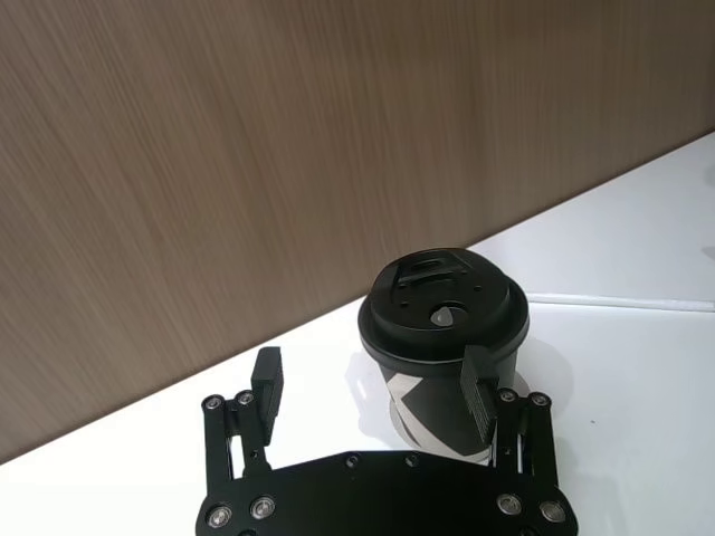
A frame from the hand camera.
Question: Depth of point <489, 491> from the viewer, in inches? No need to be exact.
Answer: about 4in

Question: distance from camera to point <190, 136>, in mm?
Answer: about 285mm

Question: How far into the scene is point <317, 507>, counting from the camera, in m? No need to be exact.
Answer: about 0.09m

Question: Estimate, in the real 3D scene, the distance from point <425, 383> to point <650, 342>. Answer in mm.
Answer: about 194mm

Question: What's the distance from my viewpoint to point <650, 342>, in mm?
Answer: about 292mm

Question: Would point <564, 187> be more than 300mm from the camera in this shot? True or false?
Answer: true

